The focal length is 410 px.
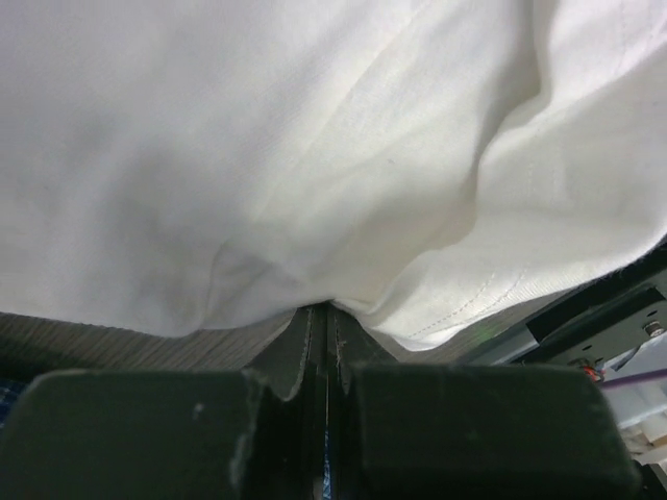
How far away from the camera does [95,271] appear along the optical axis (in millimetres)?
98

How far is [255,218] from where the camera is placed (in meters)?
0.107

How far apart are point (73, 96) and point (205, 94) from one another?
0.024 meters

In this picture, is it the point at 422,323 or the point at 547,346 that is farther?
the point at 547,346

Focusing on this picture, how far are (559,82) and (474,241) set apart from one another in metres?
0.043

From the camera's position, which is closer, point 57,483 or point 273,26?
point 57,483

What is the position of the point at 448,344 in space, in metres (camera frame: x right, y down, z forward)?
(0.060, 0.048, 0.215)

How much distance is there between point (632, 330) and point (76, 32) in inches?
12.81

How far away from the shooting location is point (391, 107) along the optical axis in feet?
0.304

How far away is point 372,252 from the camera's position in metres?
0.127

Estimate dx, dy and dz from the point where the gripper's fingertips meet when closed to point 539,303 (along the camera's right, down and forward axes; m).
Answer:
(0.108, 0.008, 0.058)

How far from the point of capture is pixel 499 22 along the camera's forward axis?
0.279 feet

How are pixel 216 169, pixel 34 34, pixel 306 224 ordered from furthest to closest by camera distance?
1. pixel 306 224
2. pixel 216 169
3. pixel 34 34

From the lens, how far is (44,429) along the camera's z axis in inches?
1.21

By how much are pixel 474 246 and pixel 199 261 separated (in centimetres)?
7.5

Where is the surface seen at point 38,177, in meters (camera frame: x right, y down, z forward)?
(-0.063, -0.016, 0.086)

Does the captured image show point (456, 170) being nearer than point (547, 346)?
Yes

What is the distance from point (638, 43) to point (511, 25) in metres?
0.025

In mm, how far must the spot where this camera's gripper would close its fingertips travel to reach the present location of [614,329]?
214

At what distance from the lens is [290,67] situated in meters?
0.080

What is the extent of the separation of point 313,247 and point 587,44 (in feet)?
0.264

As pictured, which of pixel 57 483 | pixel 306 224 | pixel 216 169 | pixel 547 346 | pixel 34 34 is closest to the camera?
pixel 57 483

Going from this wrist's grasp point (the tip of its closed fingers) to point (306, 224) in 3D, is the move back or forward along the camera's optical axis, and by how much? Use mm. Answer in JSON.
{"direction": "back", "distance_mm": 35}

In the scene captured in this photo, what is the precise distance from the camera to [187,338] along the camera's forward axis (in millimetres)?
147

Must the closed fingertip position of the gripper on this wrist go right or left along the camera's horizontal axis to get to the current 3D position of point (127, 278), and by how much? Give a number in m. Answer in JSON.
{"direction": "left", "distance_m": 0.049}

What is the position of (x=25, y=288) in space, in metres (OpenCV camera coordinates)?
(-0.072, 0.008, 0.094)

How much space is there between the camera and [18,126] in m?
0.078
